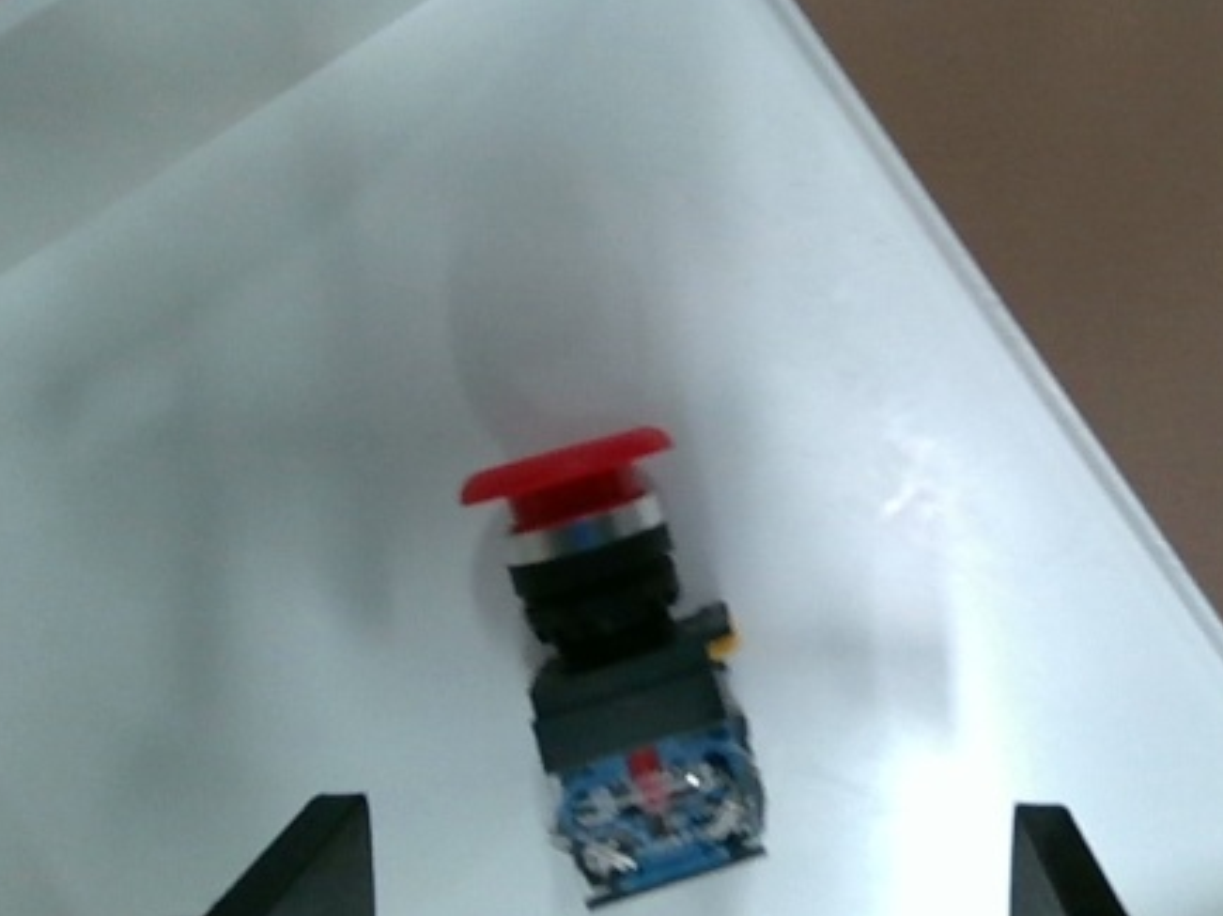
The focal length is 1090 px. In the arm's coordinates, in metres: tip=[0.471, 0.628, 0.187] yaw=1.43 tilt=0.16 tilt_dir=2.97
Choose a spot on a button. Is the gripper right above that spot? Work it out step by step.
Button: at (615, 655)
Spot straight below the gripper: (712, 765)
Gap right in the picture ~ -0.017 m
Gap up in the picture ~ 0.021 m
Picture right, in the arm's axes = (cos(yaw), sin(yaw)) = (cos(1.43), sin(1.43)) = (0.140, 0.990)
Picture up, in the arm's axes = (-sin(yaw), cos(yaw)) = (-0.990, 0.140)
Move = gap right * picture right + gap up * picture up = -0.017 * (0.140, 0.990) + 0.021 * (-0.990, 0.140) = (-0.023, -0.014) m
Goal = tip + move = (0.471, 0.628) + (-0.023, -0.014) = (0.448, 0.614) m
Length of the move = sqrt((-0.023)**2 + (-0.014)**2) = 0.027 m
Lined up (within 0.02 m)? 0.027 >= 0.02, so no
